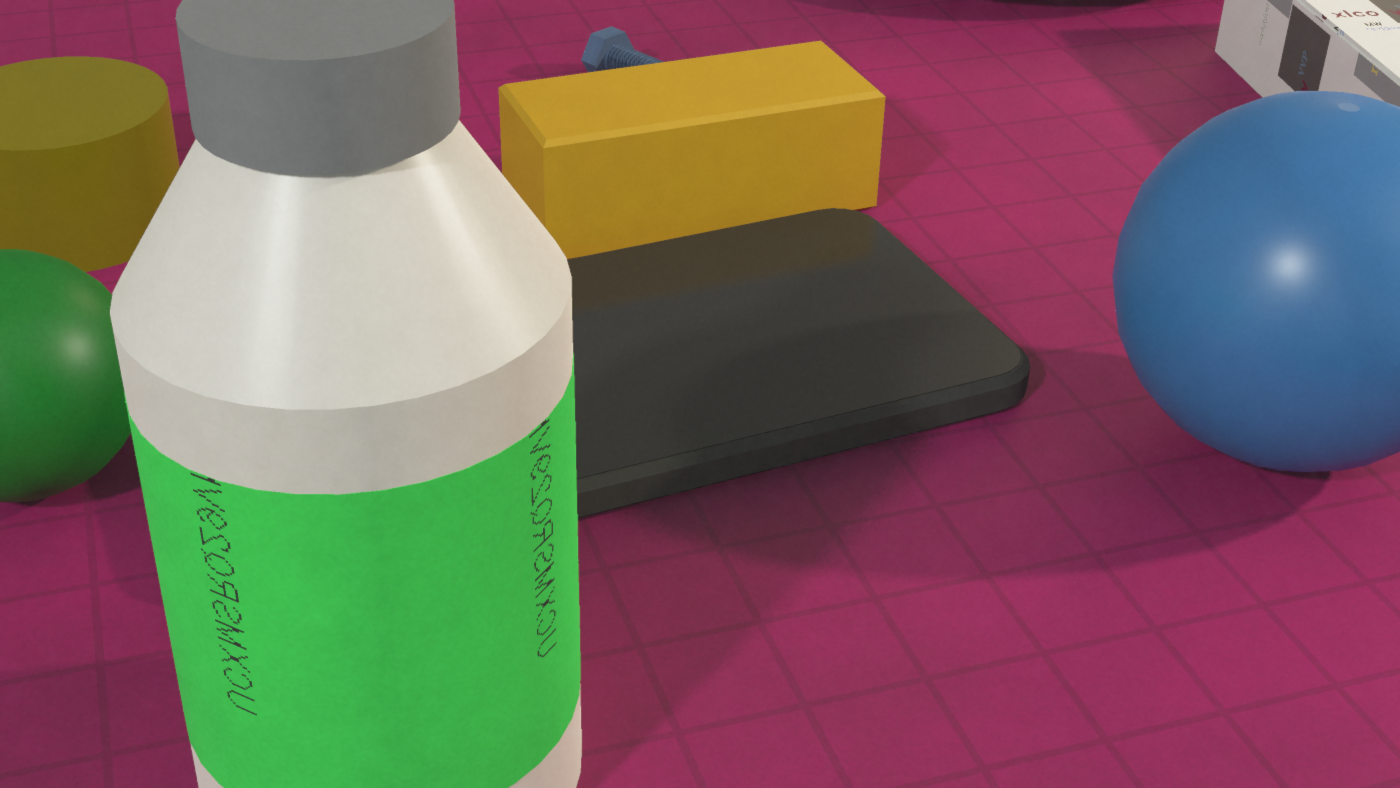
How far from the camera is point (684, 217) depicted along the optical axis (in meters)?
0.388

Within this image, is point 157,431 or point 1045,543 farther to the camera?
point 1045,543

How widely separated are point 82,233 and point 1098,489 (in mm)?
212

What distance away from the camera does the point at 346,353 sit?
193 millimetres

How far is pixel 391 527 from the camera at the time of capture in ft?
0.665

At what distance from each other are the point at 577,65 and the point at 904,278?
146 mm

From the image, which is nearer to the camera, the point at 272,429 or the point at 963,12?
the point at 272,429

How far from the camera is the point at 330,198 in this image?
192mm

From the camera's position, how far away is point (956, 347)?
0.342 m

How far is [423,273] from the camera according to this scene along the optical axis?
196mm

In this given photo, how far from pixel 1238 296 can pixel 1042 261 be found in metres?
0.102

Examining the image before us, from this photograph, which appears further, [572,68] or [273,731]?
[572,68]

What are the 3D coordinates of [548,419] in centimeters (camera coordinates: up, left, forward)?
(-0.3, 1.8, 21.3)

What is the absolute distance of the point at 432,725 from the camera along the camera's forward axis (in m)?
0.221

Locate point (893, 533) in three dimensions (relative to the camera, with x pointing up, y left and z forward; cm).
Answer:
(-2.4, -3.3, 30.6)

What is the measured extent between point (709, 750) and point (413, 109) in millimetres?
113

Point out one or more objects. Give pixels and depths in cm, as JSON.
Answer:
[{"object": "bottle", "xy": [354, 416], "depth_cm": 19.4}, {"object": "block", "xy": [691, 145], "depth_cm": 37.9}]

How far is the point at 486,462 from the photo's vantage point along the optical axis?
0.674 feet
